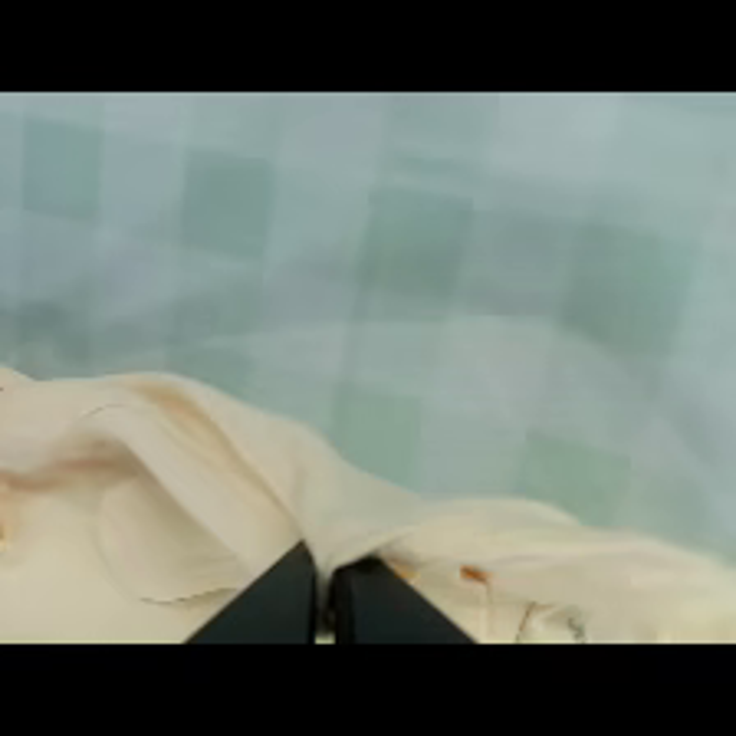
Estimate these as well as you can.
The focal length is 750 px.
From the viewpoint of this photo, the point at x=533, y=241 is 27.4 cm away.
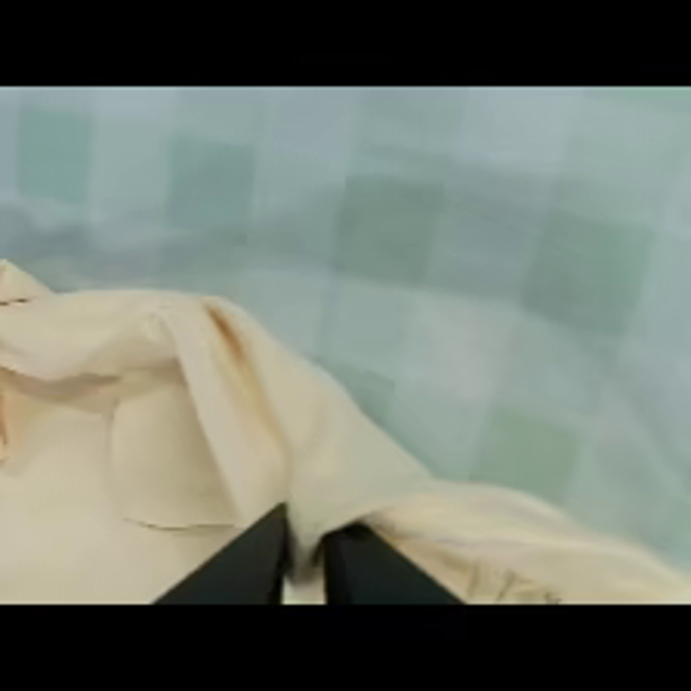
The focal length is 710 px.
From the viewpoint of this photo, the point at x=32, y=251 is 34.5 cm away.
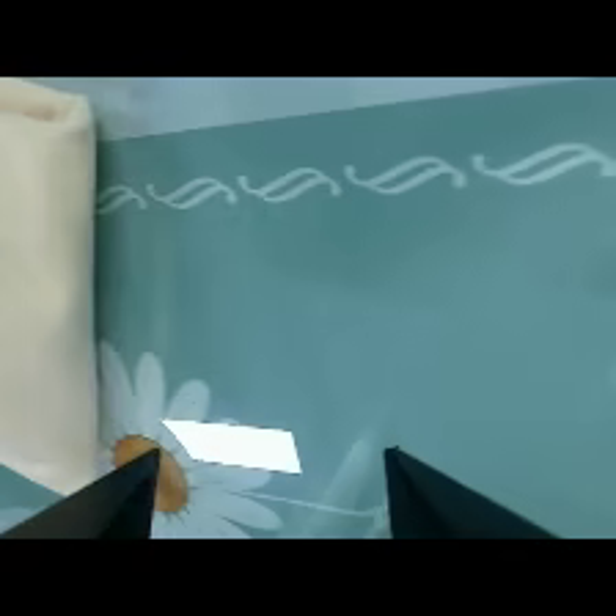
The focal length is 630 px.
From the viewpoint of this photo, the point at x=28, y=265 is 24.9 cm away.
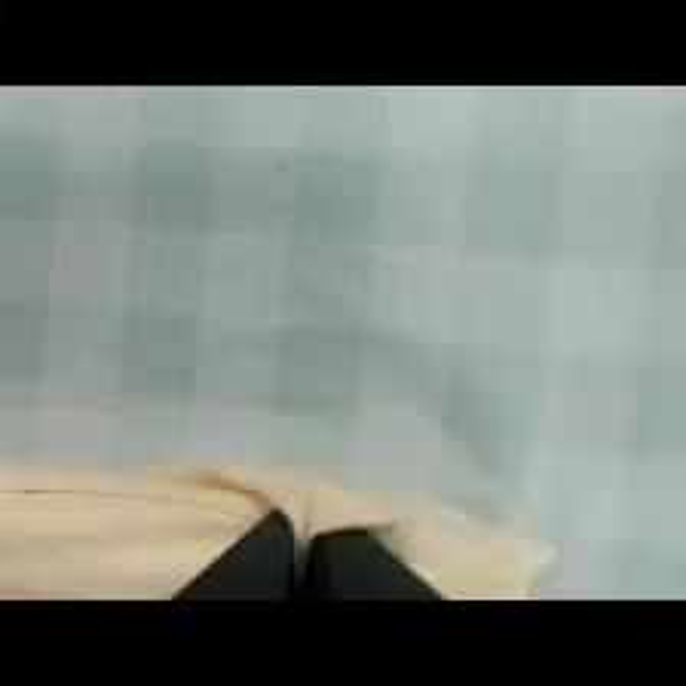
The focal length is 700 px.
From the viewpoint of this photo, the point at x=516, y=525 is 31.8 cm away.
